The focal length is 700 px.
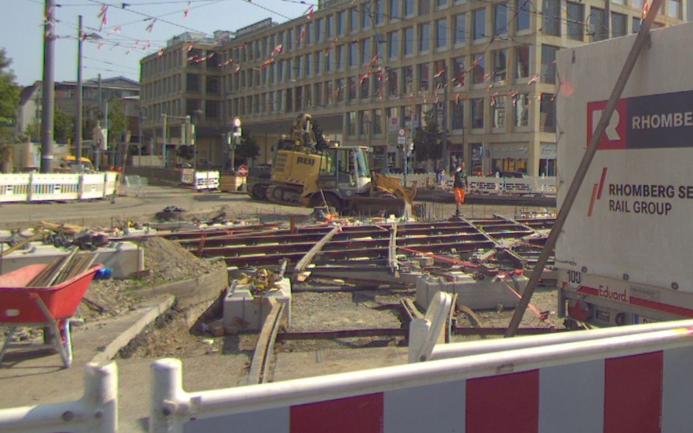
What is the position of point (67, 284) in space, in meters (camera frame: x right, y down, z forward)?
(-2.07, 0.48, 5.81)

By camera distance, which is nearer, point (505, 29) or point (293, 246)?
point (293, 246)

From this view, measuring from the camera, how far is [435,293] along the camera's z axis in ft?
32.9

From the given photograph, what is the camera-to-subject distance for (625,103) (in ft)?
15.2

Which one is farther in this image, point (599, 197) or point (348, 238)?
point (348, 238)

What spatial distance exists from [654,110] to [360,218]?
56.8 feet

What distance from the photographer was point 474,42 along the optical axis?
58599mm

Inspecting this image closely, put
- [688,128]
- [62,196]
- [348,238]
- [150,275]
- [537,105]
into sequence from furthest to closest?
[537,105] → [62,196] → [348,238] → [150,275] → [688,128]

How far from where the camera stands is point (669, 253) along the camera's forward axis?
4.30m

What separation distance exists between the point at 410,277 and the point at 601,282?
6.59m

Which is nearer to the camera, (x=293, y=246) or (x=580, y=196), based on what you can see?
(x=580, y=196)

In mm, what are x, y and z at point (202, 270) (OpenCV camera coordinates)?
(-1835, 667, 9731)

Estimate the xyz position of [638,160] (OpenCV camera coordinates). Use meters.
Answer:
(1.99, -0.36, 4.53)

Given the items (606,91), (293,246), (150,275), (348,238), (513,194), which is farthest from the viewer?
(513,194)

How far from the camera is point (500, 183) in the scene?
40322mm

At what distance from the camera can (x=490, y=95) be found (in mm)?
57102

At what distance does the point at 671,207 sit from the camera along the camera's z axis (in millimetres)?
4300

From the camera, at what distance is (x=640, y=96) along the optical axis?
4413 millimetres

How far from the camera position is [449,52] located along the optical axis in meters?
61.2

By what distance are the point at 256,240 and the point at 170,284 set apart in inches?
272

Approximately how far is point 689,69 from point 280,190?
28.5m

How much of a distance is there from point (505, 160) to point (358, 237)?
134ft

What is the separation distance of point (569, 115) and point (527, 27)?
5068 centimetres
